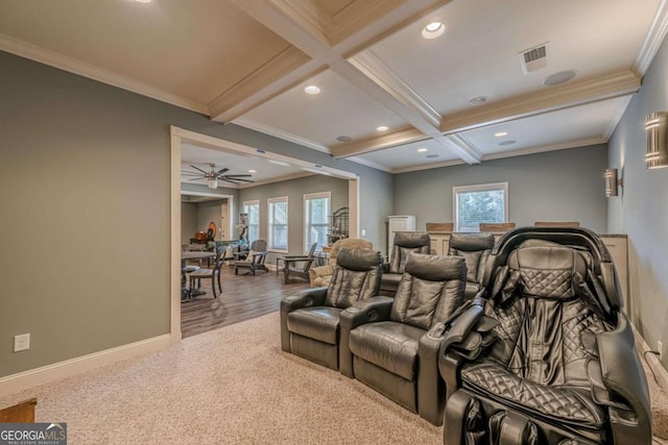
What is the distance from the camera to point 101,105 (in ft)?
9.10

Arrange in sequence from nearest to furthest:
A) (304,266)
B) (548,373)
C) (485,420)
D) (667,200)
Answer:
(485,420) → (548,373) → (667,200) → (304,266)

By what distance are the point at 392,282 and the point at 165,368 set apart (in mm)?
2667

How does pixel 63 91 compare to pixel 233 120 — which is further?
pixel 233 120

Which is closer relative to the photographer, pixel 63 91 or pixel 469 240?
pixel 63 91

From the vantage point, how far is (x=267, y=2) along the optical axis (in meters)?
1.74

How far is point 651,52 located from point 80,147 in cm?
525

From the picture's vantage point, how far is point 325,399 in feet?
7.06

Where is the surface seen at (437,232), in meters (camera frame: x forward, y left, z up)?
(4.57, -1.73, -0.17)

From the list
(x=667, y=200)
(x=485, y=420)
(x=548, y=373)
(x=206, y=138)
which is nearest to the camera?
(x=485, y=420)

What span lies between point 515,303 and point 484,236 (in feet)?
6.24

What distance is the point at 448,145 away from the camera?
4754 mm

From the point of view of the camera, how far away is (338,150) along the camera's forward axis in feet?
17.7

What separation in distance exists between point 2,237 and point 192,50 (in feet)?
7.36

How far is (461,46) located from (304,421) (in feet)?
10.7

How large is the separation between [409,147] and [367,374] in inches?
163

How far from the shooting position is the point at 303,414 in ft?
6.50

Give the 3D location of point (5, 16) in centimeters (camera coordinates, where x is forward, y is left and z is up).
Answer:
(203, 243, 153)

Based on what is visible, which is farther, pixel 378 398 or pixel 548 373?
pixel 378 398

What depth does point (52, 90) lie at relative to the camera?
2.50 m

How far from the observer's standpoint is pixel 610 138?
4500 mm

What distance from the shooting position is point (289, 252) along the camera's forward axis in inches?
334

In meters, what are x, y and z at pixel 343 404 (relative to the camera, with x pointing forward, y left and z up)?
(2.09, -0.08, -1.39)
